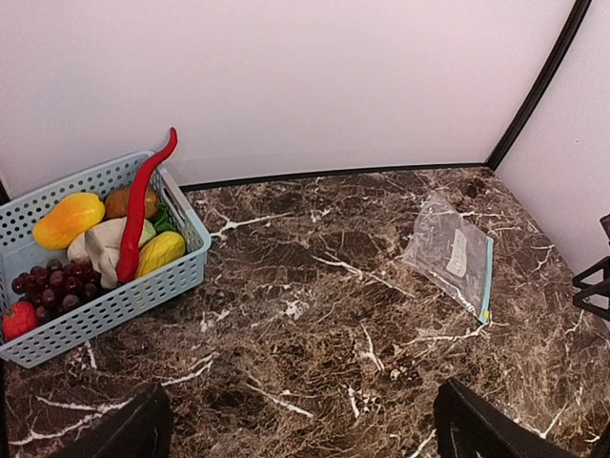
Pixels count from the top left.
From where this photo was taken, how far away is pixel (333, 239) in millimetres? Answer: About 514 millimetres
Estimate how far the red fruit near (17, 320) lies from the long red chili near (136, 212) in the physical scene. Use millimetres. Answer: About 196 millimetres
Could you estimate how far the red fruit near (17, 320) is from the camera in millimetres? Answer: About 255 millimetres
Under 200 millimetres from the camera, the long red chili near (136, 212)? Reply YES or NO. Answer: NO
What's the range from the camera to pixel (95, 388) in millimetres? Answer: About 294 millimetres
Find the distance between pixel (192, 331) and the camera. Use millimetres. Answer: About 371 millimetres
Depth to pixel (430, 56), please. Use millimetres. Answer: About 515 millimetres
